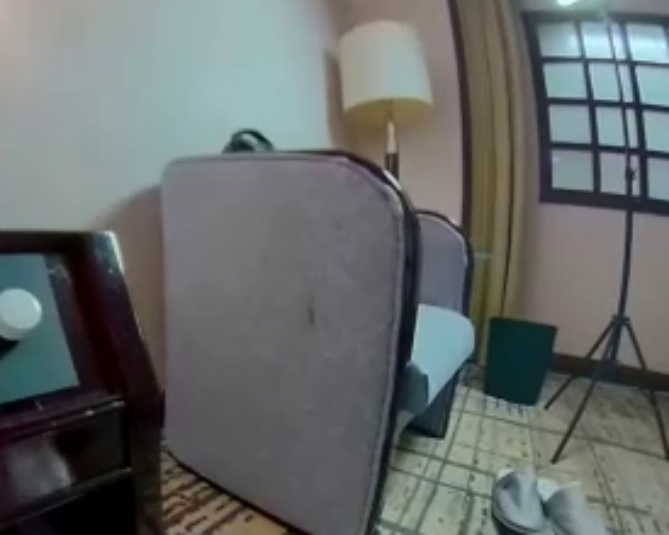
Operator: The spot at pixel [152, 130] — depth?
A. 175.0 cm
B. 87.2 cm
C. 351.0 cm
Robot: B.
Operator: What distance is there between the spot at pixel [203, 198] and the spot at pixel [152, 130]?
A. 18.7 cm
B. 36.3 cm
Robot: B.
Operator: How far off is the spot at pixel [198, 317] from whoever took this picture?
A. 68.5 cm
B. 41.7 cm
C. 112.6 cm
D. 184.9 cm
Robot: A.
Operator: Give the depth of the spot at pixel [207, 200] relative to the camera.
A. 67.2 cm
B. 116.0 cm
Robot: A.
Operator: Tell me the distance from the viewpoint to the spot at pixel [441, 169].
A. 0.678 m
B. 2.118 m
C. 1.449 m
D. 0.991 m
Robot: B.
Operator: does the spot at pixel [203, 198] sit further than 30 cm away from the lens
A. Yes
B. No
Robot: A.
